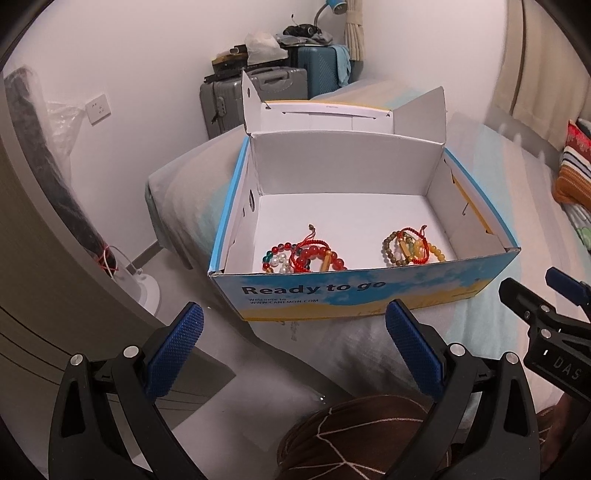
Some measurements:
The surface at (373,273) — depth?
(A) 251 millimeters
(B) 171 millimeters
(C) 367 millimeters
B
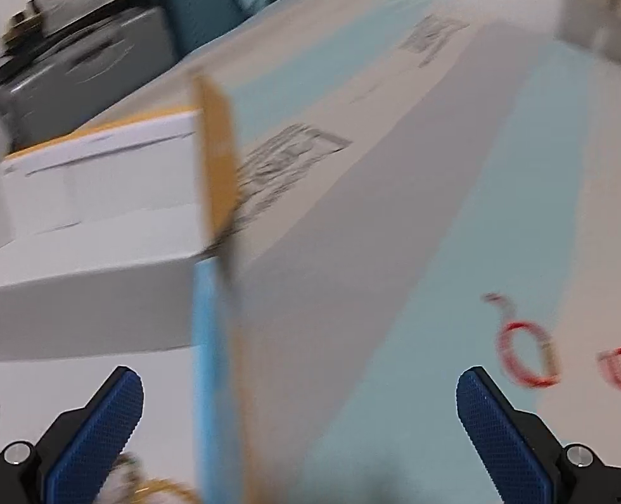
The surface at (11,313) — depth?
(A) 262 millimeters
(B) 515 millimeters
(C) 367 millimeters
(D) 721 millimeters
A
